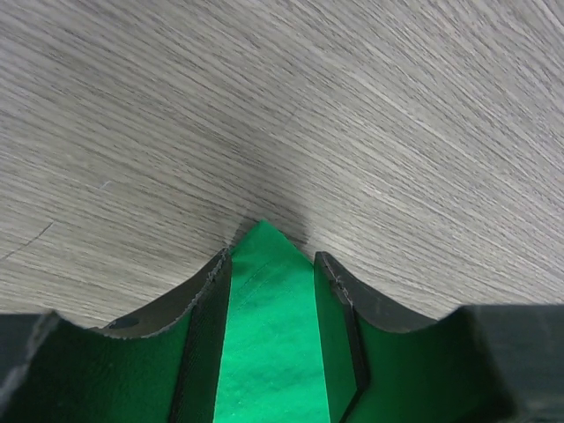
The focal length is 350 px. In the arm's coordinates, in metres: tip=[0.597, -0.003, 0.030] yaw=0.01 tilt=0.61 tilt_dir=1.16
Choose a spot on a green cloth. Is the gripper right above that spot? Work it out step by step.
Green cloth: pixel (270, 376)
Going straight down, the gripper lands at: (271, 250)
Offset right in the image ≈ 0.000 m
Offset up in the image ≈ -0.077 m
Image right, in the arm's axes = (cos(yaw), sin(yaw)) = (cos(0.01), sin(0.01)) = (1.000, 0.010)
Image up, in the arm's axes = (-sin(yaw), cos(yaw)) = (-0.010, 1.000)
Move = offset right * image right + offset up * image up = 0.000 * (1.000, 0.010) + (-0.077) * (-0.010, 1.000) = (0.001, -0.077) m
New position = tip + move = (0.597, -0.003) + (0.001, -0.077) = (0.598, -0.080) m
Length of the move = sqrt(0.001^2 + (-0.077)^2) = 0.077 m
Lined up (within 0.02 m)? 0.077 >= 0.02, so no
